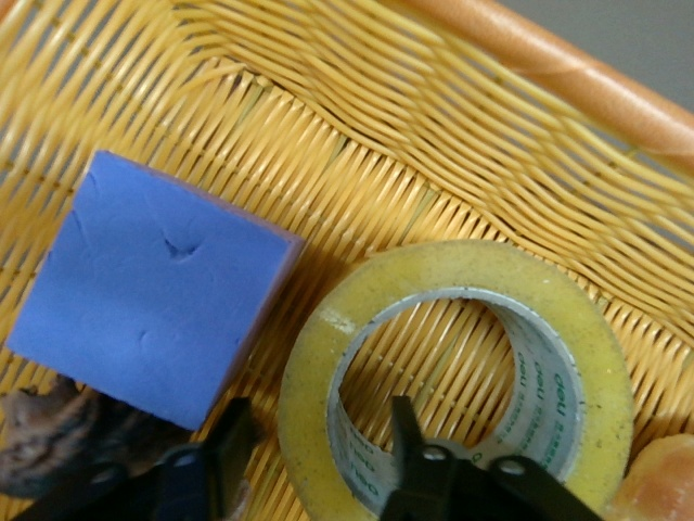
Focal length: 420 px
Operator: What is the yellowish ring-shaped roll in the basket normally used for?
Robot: Sticking or sealing things
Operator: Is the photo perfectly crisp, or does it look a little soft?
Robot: The photo looks a little soft rather than perfectly crisp.
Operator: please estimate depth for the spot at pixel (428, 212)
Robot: around 0.177 m
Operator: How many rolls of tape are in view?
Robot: One
